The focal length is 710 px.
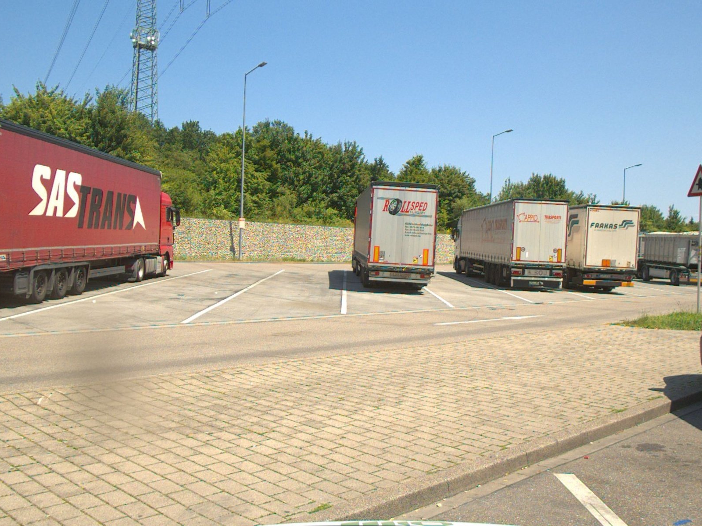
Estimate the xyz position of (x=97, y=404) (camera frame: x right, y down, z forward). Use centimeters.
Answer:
(-230, 122, 646)

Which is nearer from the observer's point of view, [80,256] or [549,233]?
[80,256]

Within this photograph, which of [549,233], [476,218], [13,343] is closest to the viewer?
[13,343]

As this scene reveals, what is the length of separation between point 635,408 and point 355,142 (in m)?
57.5

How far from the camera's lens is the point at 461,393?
24.3 ft

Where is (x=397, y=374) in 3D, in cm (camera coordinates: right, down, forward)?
(55, 126, 842)

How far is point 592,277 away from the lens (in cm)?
3347

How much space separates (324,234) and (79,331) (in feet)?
136

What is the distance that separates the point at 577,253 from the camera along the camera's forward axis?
34044 mm

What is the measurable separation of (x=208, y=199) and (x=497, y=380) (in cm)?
4385

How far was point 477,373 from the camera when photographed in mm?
8700

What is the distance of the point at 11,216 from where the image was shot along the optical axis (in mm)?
15811

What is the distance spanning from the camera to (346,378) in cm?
805

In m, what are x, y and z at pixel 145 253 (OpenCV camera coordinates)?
(-7.59, -0.35, 26.33)

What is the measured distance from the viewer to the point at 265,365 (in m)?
8.54

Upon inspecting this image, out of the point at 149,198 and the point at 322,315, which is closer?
the point at 322,315

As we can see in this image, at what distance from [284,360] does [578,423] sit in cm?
389

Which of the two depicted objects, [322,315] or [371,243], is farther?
[371,243]

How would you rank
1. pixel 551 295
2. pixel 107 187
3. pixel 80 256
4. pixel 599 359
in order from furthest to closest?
pixel 551 295, pixel 107 187, pixel 80 256, pixel 599 359

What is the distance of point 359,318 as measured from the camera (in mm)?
17360

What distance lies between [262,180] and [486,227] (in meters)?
21.4

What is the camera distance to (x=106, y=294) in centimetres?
2090

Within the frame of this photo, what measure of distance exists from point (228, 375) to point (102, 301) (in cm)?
1225
